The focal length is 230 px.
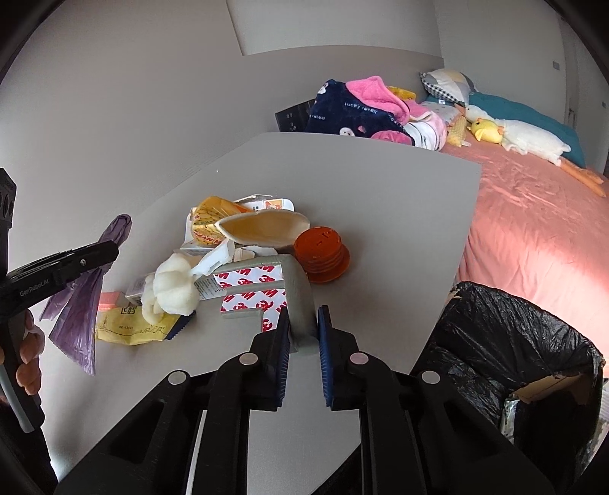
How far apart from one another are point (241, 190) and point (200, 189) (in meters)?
0.102

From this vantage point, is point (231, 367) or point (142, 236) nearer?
point (231, 367)

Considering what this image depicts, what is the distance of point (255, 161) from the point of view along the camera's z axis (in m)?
0.397

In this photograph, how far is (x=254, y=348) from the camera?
0.086m

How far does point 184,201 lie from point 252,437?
36.8 centimetres

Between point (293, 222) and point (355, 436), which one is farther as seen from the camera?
point (293, 222)

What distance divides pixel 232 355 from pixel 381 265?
0.450 feet

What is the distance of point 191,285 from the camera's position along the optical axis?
0.151 metres

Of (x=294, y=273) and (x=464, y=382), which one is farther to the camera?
(x=464, y=382)

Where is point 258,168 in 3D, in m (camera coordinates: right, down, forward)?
(-0.077, -0.147, 0.370)

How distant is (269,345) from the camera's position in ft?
0.286

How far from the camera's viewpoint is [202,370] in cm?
15.2

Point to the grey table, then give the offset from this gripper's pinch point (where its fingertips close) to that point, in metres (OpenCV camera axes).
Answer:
[380, 213], offset (0.076, -0.080, 0.100)

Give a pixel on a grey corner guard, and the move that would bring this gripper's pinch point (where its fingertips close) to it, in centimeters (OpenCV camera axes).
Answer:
(293, 281), offset (-0.7, -2.3, -0.3)

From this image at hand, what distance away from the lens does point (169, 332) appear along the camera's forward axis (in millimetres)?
156

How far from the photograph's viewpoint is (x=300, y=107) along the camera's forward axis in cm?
56.4

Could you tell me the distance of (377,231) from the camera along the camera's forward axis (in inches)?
8.35

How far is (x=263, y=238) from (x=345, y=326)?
0.087m

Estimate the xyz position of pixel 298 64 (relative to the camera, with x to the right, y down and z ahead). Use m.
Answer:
(-0.017, -0.540, 0.497)
